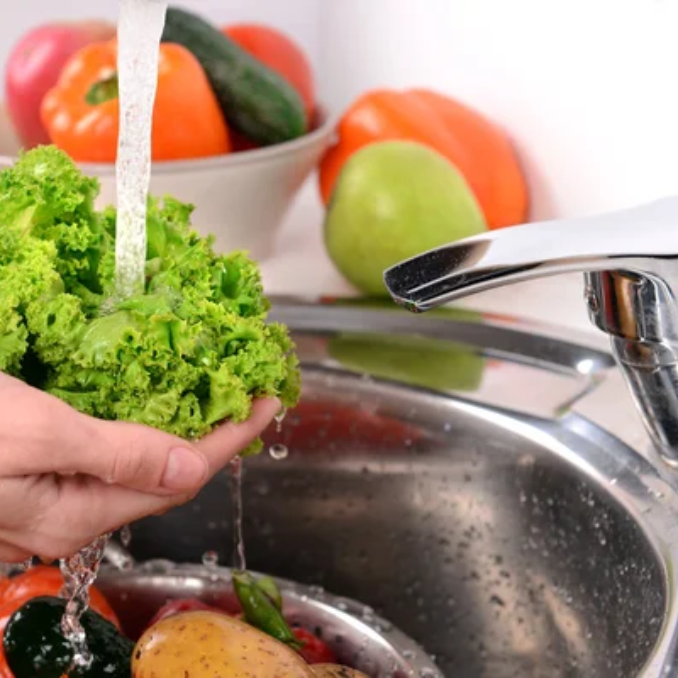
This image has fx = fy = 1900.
The green apple at pixel [395, 211] and the green lettuce: which one is nearer to the camera?
[A] the green apple
[B] the green lettuce
=> [B] the green lettuce
Estimate the distance between the camera and the white bowl at pixel [204, 182].
[A] 43 inches
[B] 22 inches
=> [A] 43 inches
Is the bowl of vegetables at pixel [197, 119] nearer to the point the photo was taken from than pixel [565, 465]?
[A] Yes
[B] No
=> [B] No
How much extra depth does pixel [578, 509] have over pixel [500, 255]?
[A] 11 inches
[B] 6 inches
=> [B] 6 inches
What's the distance between the green lettuce at pixel [63, 305] and the orange bell pepper at pixel [443, 138]?
[A] 8 inches
[B] 11 inches
[C] 23 inches
[D] 16 inches
=> [D] 16 inches
Can you tell how far the orange bell pepper at pixel [443, 138] is from the camera?
[A] 68 inches
[B] 28 inches
[C] 44 inches
[D] 105 inches
=> [C] 44 inches
Find the depth of pixel [494, 204].
[A] 19 inches
[B] 44 inches
[C] 29 inches
=> [B] 44 inches
